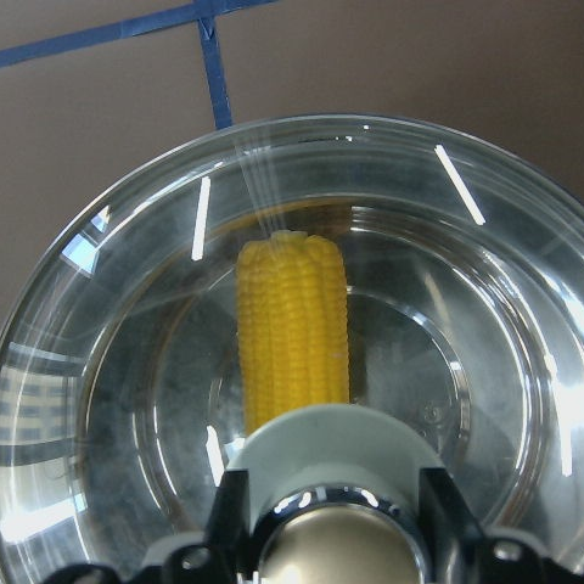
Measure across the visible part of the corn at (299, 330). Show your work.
Physical size ≈ 4.9 cm
Edges: (237, 333), (347, 328)
Size in the image = sqrt((347 - 237)^2 + (333 - 328)^2) = 110 px
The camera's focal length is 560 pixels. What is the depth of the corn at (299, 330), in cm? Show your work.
Depth = focal length * physical size / size in the image = 560 * 4.9 / 110 = 24.9 cm
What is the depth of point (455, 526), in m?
0.123
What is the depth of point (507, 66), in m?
0.311
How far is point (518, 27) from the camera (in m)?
0.309
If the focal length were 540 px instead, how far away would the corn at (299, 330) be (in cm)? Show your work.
Depth = focal length * physical size / size in the image = 540 * 4.9 / 110 = 24.1 cm
